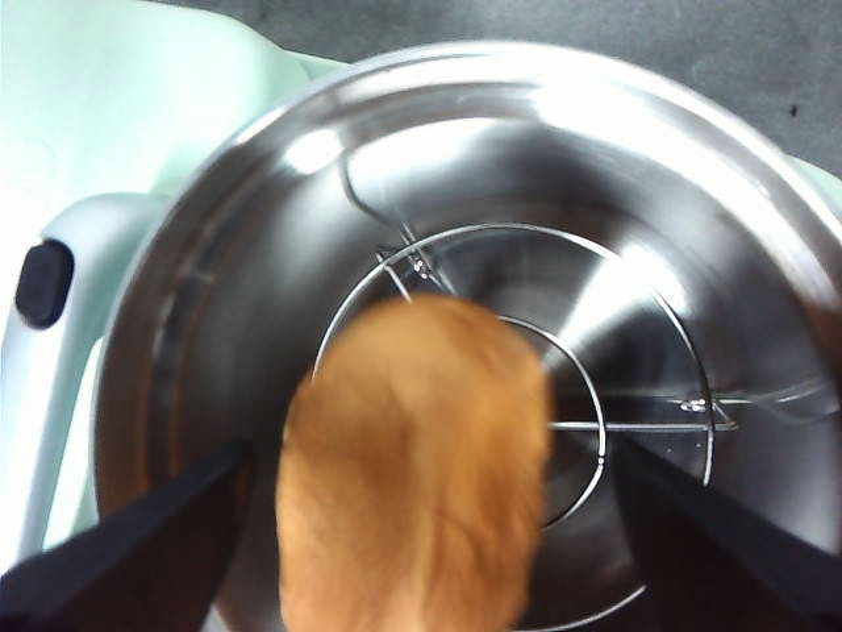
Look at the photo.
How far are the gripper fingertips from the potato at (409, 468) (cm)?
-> 1.4 cm
